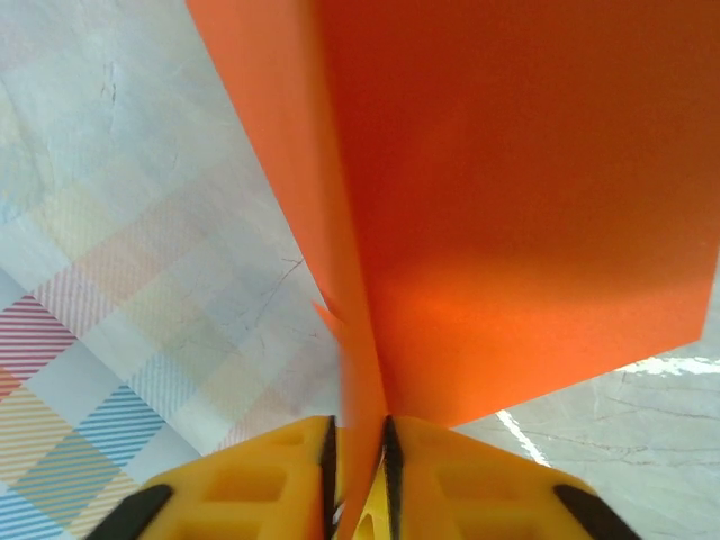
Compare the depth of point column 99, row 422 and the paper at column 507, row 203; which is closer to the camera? The paper at column 507, row 203
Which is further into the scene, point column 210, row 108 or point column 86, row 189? Point column 86, row 189
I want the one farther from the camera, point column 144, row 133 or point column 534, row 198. Point column 144, row 133
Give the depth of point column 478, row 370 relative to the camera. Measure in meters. 0.120 meters
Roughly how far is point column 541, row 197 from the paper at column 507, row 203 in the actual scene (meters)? 0.006 meters
